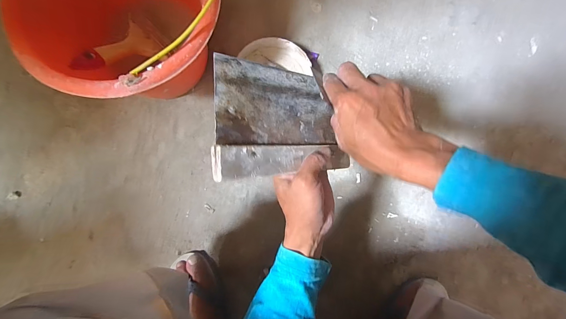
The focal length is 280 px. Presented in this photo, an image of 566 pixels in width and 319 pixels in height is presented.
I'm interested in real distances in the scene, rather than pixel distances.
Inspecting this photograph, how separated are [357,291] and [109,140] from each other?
1.949ft

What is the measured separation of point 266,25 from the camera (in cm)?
58.0

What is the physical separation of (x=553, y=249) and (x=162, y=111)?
1.965 feet

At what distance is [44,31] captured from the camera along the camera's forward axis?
0.42m

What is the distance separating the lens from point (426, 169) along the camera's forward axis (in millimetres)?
244

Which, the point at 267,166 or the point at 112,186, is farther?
the point at 112,186

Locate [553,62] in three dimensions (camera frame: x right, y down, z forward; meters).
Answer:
(0.560, -0.201, 0.578)

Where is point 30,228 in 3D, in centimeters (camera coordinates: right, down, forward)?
(-52.7, 14.4, 58.4)

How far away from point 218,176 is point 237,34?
1.390 ft

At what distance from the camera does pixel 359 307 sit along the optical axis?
1.858 feet

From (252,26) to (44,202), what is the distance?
0.56 m

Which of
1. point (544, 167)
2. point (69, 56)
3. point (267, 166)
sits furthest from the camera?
point (544, 167)

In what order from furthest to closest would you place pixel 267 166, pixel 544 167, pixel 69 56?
1. pixel 544 167
2. pixel 69 56
3. pixel 267 166

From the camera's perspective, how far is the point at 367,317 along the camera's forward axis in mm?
556

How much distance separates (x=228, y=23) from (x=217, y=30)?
0.03 m

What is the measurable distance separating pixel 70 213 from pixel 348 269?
59.1 centimetres

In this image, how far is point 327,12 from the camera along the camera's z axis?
0.58m

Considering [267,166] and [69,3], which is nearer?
[267,166]

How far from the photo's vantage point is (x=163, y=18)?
1.757 ft

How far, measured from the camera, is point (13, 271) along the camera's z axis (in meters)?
0.59

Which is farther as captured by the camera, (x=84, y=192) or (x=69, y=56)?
(x=84, y=192)

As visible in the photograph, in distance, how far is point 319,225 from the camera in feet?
1.02

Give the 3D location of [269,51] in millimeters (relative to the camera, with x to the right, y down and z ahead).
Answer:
(-27, -215, 559)
